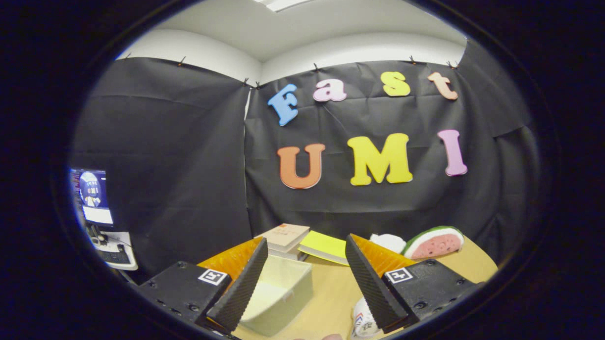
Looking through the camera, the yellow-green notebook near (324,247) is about 54.7 cm away.
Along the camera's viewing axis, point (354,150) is 86.5 cm out.
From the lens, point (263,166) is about 109.6 cm away.
